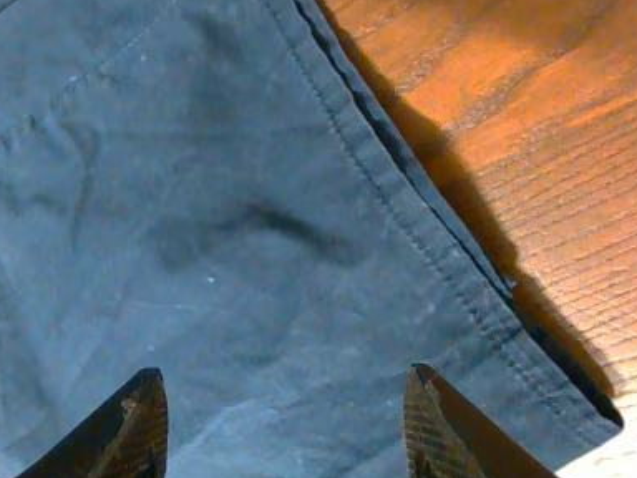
Q: Can you confirm the jaws are lined up with the cloth near (133, 198) to within 4 centimetres?
A: no
Q: if the hand moves 8.7 centimetres straight ahead, does it still fall short of the cloth near (133, 198)
A: yes
